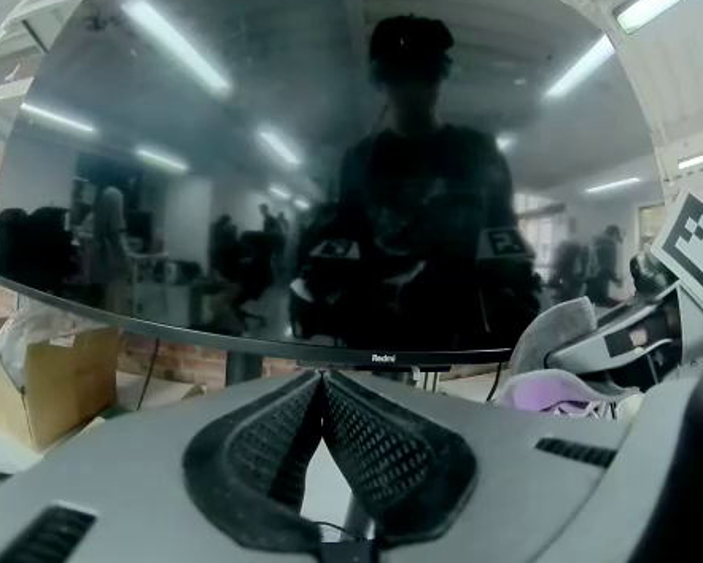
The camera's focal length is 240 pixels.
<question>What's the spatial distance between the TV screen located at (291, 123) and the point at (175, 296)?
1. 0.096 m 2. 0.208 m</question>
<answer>2</answer>
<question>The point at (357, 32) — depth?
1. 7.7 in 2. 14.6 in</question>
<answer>1</answer>
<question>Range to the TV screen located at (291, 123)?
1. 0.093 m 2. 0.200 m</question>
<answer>2</answer>
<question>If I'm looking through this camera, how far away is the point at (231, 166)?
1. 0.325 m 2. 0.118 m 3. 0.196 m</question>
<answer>3</answer>
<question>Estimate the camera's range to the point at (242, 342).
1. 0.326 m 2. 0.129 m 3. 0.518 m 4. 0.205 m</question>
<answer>4</answer>
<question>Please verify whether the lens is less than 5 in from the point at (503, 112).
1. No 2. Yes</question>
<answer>1</answer>
